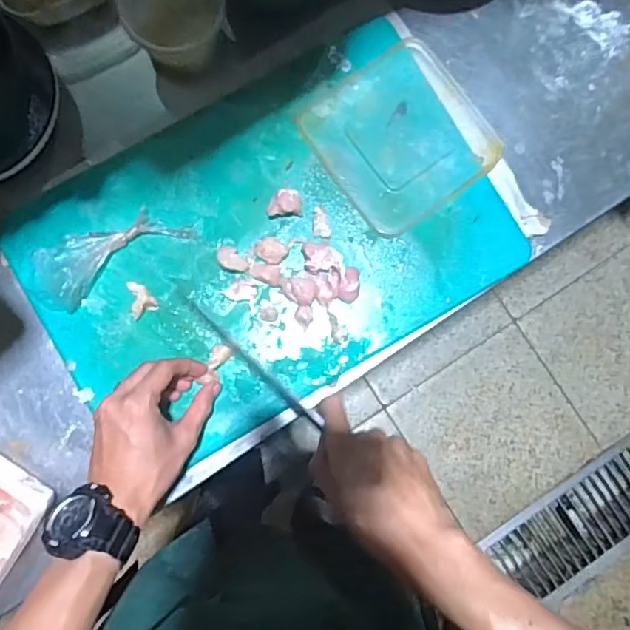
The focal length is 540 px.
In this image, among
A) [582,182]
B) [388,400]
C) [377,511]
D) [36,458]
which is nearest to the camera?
[377,511]

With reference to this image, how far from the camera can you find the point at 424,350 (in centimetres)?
133.4

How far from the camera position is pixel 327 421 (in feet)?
1.419

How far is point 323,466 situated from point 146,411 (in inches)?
5.75

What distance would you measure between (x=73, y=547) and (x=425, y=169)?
1.463 ft

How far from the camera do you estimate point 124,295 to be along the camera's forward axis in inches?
20.24

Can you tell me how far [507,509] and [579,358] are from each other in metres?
0.409

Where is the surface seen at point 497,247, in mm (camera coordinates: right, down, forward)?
(181, -67, 538)

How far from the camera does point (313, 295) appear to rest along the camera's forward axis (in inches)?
20.10

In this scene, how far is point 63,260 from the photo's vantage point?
50.2 cm

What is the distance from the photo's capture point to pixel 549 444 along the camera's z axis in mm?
1315

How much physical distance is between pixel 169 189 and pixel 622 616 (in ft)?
4.655

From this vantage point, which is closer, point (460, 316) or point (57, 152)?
point (57, 152)

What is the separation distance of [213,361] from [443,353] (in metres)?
0.924

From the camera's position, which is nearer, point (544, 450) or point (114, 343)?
point (114, 343)

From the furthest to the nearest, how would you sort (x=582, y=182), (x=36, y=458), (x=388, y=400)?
(x=388, y=400), (x=582, y=182), (x=36, y=458)

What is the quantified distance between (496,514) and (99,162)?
117.6 centimetres

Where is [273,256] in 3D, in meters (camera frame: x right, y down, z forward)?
(-0.039, -0.056, 0.519)

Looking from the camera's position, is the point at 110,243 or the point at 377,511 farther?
the point at 110,243

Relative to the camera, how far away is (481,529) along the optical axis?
4.228ft

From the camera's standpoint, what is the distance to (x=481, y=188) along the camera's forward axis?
54.9 centimetres

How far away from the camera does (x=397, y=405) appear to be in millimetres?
1307

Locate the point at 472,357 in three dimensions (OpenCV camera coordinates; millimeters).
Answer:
(389, 105, 1333)
